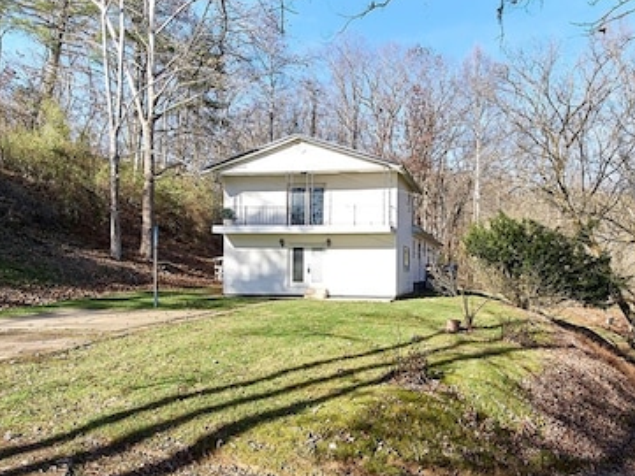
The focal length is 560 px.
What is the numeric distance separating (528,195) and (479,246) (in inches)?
133

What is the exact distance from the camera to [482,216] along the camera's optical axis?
36201mm

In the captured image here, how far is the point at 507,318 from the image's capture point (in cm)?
1465

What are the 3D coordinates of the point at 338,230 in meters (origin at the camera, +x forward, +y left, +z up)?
(19.73, -0.81, 0.21)

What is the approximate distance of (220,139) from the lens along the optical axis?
33.9 meters

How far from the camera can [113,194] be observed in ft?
77.7

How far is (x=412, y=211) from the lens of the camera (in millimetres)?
23850

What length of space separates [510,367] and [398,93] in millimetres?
29768

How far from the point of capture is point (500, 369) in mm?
9637

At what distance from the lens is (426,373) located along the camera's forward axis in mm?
8712

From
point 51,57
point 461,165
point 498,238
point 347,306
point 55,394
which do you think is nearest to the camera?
point 55,394

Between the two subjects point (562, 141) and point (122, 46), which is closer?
point (562, 141)

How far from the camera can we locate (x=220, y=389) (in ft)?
25.5

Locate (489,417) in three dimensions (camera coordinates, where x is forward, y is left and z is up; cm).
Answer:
(792, -259, -269)

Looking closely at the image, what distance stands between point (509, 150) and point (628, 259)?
13366mm

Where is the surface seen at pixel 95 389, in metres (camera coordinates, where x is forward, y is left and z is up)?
(7.74, 2.96, -2.07)

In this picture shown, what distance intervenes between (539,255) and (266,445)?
14392 mm

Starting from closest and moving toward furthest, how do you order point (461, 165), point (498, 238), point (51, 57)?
point (498, 238), point (51, 57), point (461, 165)

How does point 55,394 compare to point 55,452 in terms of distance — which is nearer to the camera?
point 55,452

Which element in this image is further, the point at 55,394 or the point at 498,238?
the point at 498,238

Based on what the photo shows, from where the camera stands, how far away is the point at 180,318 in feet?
45.4

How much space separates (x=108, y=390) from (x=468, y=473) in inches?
193

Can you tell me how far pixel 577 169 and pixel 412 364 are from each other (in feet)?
37.9
